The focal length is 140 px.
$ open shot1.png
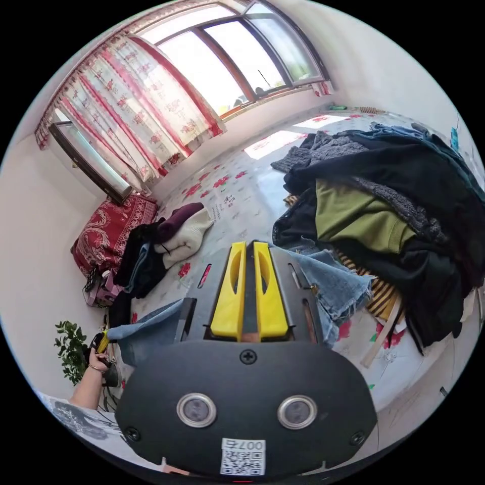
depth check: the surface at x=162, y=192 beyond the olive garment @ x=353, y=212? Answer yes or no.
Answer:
Yes
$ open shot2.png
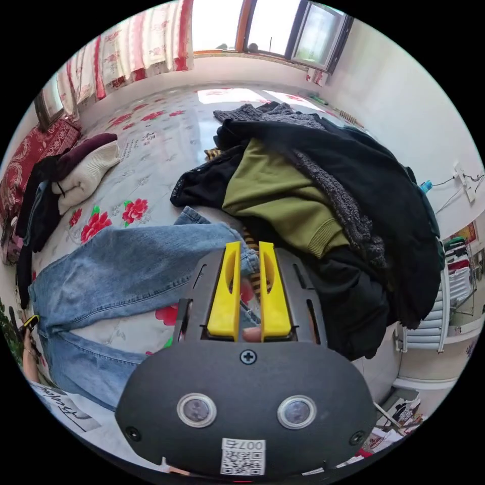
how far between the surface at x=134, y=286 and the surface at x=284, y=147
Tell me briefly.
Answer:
Around 48.4 cm.
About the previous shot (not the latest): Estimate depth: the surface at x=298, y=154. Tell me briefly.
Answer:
About 69.3 cm.
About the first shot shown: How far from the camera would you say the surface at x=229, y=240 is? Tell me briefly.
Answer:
The camera is 60.5 cm from the surface at x=229, y=240.
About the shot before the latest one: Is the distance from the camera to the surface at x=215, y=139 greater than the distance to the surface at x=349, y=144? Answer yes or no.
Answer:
Yes
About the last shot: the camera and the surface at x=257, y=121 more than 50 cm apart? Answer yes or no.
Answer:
No
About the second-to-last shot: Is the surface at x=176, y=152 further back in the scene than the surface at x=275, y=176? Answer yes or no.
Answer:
Yes
